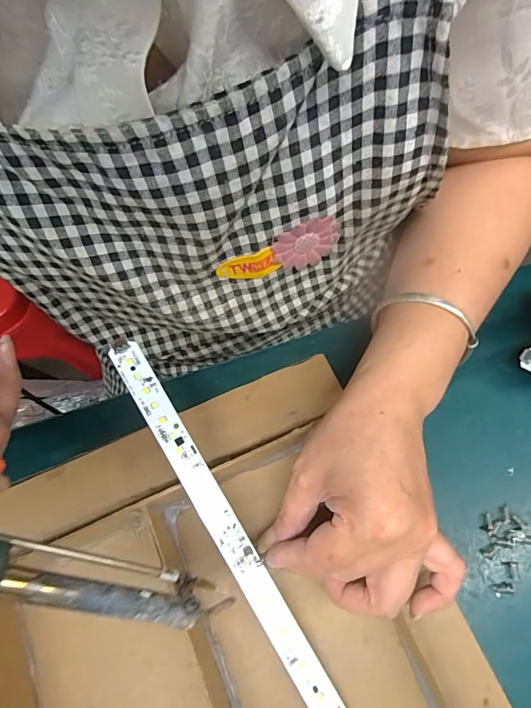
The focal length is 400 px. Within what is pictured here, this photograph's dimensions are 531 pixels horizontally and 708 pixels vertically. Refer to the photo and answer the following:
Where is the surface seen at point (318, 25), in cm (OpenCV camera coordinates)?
(1.9, -11.0, 14.5)

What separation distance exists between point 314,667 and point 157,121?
0.28 m

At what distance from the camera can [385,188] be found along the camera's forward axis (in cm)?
20.8

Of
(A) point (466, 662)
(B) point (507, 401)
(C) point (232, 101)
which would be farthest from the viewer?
(B) point (507, 401)

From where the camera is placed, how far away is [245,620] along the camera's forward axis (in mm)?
230

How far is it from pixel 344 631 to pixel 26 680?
18.8cm

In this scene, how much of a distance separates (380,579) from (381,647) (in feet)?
0.21

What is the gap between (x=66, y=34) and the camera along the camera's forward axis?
0.16 metres

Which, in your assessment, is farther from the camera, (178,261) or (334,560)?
(178,261)

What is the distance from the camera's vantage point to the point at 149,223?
20.5cm

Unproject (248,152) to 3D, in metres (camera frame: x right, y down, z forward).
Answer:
(-0.006, -0.082, 0.175)

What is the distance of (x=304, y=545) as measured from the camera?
0.635ft

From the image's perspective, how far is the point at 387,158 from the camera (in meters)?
0.20

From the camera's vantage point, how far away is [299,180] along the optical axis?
198 mm

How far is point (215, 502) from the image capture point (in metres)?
0.23

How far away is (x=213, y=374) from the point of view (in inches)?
11.81

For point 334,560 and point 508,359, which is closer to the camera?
point 334,560

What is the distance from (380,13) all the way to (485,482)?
0.25 m

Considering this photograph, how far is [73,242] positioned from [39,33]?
0.263 ft

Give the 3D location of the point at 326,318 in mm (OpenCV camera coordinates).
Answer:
(53, -28, 340)

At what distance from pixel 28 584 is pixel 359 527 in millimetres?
135

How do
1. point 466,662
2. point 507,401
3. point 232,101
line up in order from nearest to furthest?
1. point 232,101
2. point 466,662
3. point 507,401
